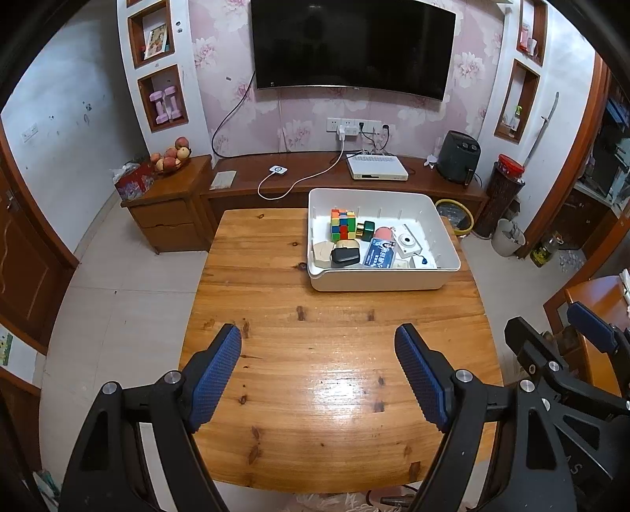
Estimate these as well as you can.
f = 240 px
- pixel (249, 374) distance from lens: 0.364 m
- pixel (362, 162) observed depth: 1.215 m
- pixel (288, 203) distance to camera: 1.212 m
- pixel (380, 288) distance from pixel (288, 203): 0.879 m
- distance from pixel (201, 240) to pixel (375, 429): 1.262 m
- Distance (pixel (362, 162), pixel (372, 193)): 0.791 m
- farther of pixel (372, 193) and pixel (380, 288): Pixel (372, 193)
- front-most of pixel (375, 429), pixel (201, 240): Pixel (375, 429)
